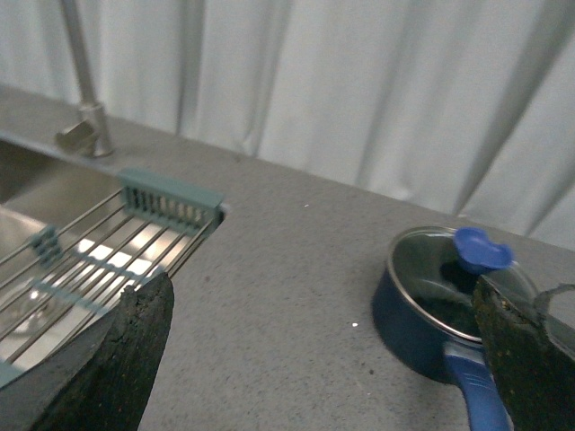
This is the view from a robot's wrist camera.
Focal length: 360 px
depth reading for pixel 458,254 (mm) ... 369
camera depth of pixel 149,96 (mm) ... 742
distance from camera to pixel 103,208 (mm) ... 639
